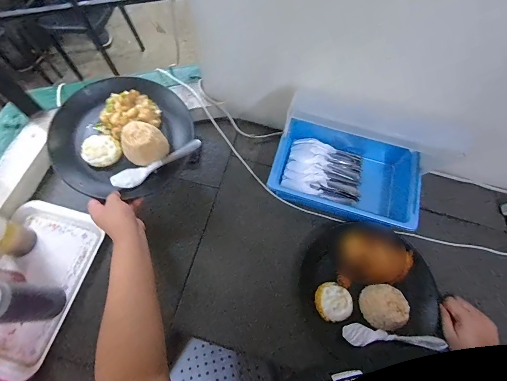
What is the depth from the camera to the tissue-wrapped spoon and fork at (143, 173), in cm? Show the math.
Edge pixels: (111, 184), (201, 144)
True size across the view ~ 20.0 cm
Size in pixels = sqrt((201 - 111)**2 + (184 - 144)**2) = 98 px
Focal length ~ 270 px
Depth = focal length * true size / size in pixels = 270 * 20.0 / 98 = 55.1 cm
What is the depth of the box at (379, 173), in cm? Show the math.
Edge pixels: (274, 158), (420, 198)
True size across the view ~ 35.3 cm
Size in pixels = sqrt((420 - 274)**2 + (198 - 158)**2) = 151 px
Depth = focal length * true size / size in pixels = 270 * 35.3 / 151 = 63.1 cm
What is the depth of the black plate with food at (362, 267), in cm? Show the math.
Edge pixels: (298, 296), (442, 296)
True size across the view ~ 28.4 cm
Size in pixels = 442 - 298 = 144 px
Depth = focal length * true size / size in pixels = 270 * 28.4 / 144 = 53.2 cm
